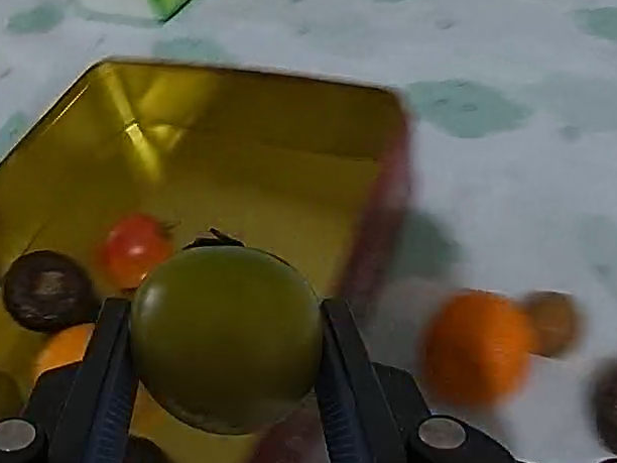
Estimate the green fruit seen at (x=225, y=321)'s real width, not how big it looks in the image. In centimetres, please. It's about 3.2 cm across.
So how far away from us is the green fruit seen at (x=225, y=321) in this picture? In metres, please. Depth: 0.099 m.
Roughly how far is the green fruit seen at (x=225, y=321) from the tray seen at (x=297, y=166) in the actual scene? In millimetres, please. They're about 205 mm apart.
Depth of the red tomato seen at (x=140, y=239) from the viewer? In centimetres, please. I'd say 26.0 cm.
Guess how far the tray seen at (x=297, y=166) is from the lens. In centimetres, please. Roughly 30.0 cm.
